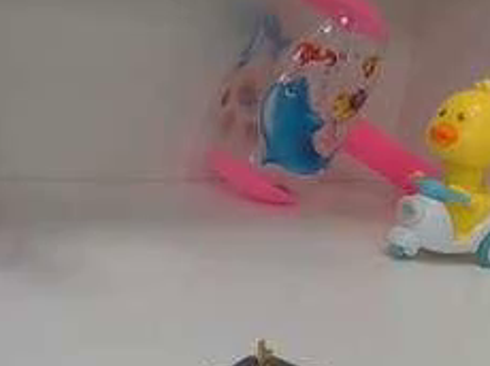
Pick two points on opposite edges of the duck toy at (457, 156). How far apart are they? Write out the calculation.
Physical span ≈ 11.1 cm
Endpoints: (446, 253), (465, 91)
Span in the image = √((465 - 446)² + (253 - 91)²) = 163 px
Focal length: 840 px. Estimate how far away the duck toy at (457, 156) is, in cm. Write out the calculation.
Depth = focal length · physical span / span in the image = 840 · 11.1 / 163 = 57.2 cm
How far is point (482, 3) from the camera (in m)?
0.742
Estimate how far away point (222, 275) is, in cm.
48.2
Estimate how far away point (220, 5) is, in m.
0.678
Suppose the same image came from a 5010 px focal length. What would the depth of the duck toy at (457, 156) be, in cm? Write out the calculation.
Depth = focal length · physical span / span in the image = 5010 · 11.1 / 163 = 341.2 cm
